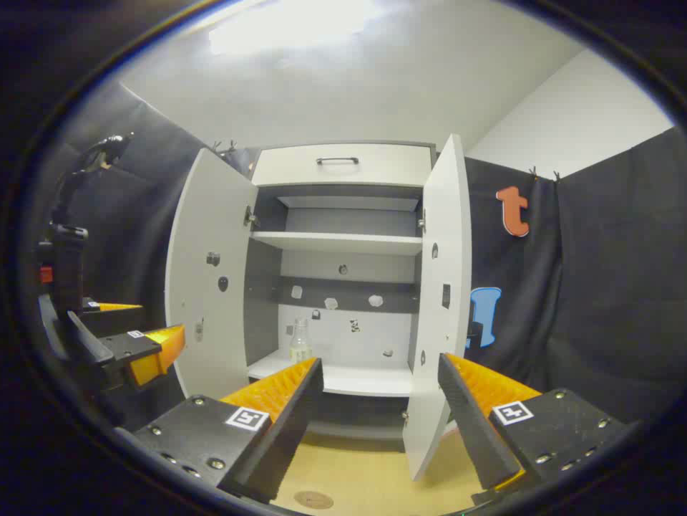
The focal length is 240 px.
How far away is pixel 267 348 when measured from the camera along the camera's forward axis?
0.72m

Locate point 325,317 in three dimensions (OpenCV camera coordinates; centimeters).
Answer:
(-7.1, 24.6, 82.1)

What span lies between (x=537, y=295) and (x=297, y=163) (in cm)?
115.4

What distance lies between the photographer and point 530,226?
32.76 inches

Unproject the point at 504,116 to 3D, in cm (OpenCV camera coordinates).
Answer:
(152.9, -166.4, 145.8)

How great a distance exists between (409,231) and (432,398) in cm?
65.3

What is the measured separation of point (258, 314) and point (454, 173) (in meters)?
0.67

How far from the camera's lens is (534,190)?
85.1 centimetres

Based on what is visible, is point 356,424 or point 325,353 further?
point 325,353

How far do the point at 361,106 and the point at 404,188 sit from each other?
184.2cm

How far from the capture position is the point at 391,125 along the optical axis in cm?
199.1

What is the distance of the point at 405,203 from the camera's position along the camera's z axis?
2.387 feet

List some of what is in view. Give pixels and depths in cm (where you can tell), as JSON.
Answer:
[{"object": "bottle", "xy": [300, 340], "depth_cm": 60.7}, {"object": "coaster", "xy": [313, 499]}]

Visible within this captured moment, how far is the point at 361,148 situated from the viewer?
0.59 meters

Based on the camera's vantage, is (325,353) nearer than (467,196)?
No

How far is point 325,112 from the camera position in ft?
6.04

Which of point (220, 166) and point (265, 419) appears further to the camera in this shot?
point (220, 166)

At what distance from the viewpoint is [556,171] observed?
0.89 meters
